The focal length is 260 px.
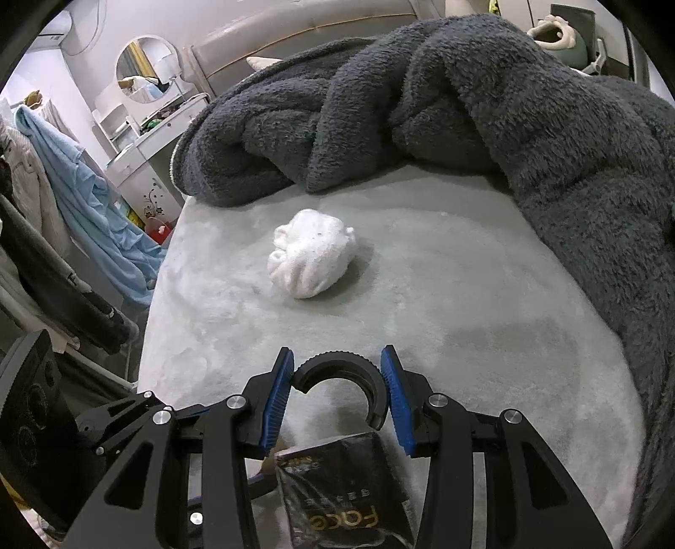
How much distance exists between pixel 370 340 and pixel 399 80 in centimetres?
22.2

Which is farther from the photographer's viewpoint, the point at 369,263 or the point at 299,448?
the point at 369,263

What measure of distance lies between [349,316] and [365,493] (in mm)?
110

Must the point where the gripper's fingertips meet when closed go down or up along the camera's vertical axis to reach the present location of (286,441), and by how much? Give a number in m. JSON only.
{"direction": "down", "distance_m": 0.056}

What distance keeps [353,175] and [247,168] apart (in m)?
0.136

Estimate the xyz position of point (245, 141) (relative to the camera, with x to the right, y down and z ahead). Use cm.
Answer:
(-10.5, -16.4, 25.2)

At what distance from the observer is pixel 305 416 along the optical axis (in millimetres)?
137

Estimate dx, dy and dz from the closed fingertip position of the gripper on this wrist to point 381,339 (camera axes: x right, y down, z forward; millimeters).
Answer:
(26, -3, 24)

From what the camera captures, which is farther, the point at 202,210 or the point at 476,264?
the point at 202,210

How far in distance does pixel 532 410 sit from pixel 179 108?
1.870 meters

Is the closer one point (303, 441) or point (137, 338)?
point (303, 441)

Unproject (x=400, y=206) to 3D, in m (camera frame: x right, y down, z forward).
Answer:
(0.059, -0.071, 0.226)

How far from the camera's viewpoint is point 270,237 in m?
0.259

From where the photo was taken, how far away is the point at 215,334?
199mm

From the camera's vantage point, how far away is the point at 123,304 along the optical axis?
93.0cm

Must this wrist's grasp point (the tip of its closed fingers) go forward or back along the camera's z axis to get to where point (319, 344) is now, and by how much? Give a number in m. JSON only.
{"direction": "forward", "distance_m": 0.035}

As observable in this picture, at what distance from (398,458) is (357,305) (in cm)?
10.1

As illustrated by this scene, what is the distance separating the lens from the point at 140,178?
1.143 metres

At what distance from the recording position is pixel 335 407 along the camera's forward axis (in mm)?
136

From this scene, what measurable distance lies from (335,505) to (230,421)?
0.070 m

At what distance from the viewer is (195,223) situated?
367 mm

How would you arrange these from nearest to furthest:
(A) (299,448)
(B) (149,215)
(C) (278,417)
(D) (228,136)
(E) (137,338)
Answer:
(C) (278,417) < (A) (299,448) < (D) (228,136) < (E) (137,338) < (B) (149,215)

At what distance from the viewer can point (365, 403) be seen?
132 millimetres

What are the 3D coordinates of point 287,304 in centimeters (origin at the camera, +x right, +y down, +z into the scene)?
(-3.7, 1.5, 19.3)

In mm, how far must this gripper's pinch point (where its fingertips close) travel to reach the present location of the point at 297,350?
47

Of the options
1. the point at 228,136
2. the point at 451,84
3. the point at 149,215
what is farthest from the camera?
the point at 149,215

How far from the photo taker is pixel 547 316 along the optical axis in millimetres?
121
